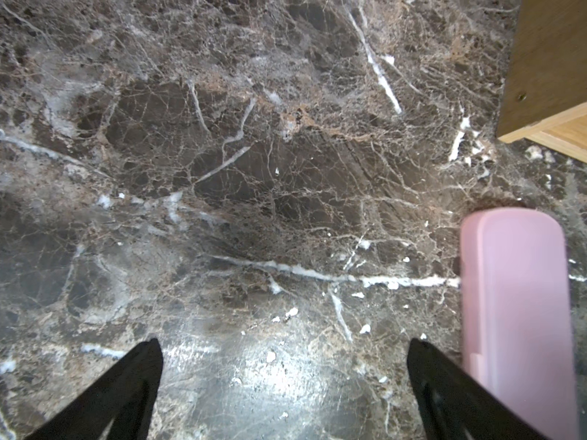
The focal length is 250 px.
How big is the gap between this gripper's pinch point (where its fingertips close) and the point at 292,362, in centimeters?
8.6

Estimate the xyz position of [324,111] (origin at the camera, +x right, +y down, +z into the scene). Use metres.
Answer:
(0.024, -0.078, 0.187)

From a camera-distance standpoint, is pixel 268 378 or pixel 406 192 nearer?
pixel 268 378

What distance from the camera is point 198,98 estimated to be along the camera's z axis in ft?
0.570

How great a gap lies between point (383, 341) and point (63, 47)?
0.963 feet

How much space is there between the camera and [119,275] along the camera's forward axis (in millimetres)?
159

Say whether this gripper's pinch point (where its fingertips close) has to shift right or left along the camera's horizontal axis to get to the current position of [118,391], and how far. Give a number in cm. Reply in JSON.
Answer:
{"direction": "left", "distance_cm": 4.6}

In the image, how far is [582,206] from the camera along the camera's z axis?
21.4 cm

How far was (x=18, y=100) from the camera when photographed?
0.513 feet

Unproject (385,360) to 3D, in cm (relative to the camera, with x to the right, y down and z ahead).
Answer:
(6.5, 9.4, 17.9)

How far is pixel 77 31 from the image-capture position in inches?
6.48

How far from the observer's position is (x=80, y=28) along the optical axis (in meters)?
0.165

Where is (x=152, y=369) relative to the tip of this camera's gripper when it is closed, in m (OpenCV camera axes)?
(-0.046, -0.001, -0.013)

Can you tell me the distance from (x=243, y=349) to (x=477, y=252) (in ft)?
0.567

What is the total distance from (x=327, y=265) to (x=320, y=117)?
10.3 cm

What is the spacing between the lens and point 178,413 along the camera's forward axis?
0.159 metres

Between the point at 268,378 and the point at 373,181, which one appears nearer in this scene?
the point at 268,378

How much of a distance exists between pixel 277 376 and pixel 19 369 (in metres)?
0.156

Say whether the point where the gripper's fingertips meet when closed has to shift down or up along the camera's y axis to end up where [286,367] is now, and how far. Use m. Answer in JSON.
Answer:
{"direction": "down", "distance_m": 0.045}

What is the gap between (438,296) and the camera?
189 millimetres

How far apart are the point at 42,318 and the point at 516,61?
39.1cm

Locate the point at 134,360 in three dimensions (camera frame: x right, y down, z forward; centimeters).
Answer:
(-5.0, 4.1, 7.8)

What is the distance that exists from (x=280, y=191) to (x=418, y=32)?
0.565ft

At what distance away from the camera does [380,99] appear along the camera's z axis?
194 mm
